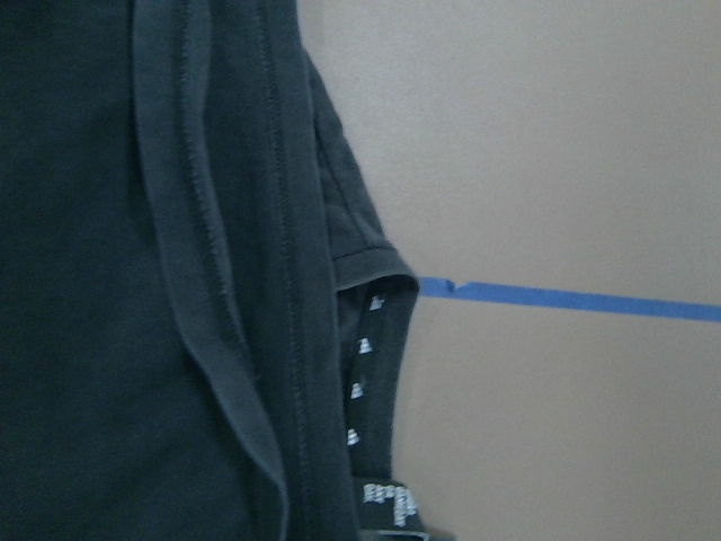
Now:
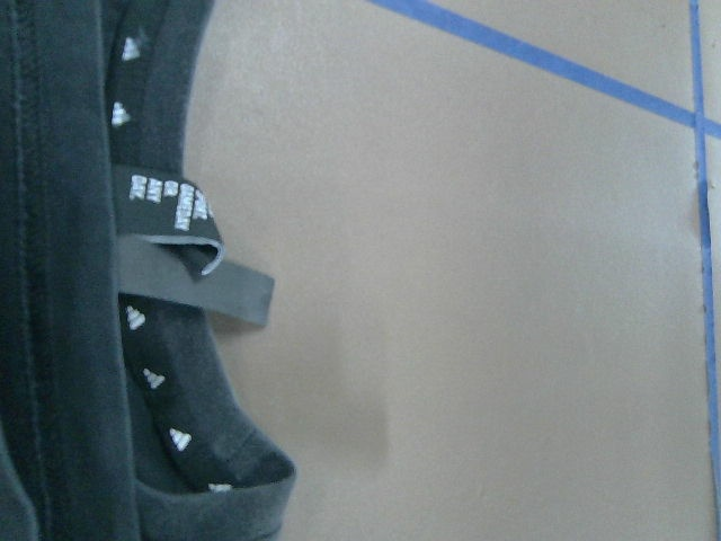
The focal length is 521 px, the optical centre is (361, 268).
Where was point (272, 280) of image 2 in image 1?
[453, 540]
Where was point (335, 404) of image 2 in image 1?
out of view
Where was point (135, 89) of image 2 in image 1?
[361, 418]
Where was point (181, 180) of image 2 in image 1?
[396, 483]
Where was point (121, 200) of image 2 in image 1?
[359, 504]
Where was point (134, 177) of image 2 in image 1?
[366, 486]
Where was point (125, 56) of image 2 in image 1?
[353, 396]
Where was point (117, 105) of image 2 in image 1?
[351, 431]
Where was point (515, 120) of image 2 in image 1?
[636, 367]
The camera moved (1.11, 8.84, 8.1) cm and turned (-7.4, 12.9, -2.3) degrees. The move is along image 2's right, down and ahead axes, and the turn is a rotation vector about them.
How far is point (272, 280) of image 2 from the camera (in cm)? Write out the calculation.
Same point in image 1: (453, 540)
Lens distortion: small
With the camera's turn undone = (453, 540) rotated by (7.4, -12.9, 2.3) degrees = (324, 458)
Parallax in y = 458 - 280 = 178 px
Pixels from centre = 458 - 268 = 190 px
Depth = (focal length × move down - pixels from centre × move ahead) / parallax = (521 × 8.84 - 190 × 8.1) / 178 = (4605.64 - 1539) / 178 = 3066.64 / 178 = 17.2 cm
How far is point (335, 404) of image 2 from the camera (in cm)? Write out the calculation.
Same point in image 1: out of view, so can't triangulate
Depth ≈ 18.0 cm
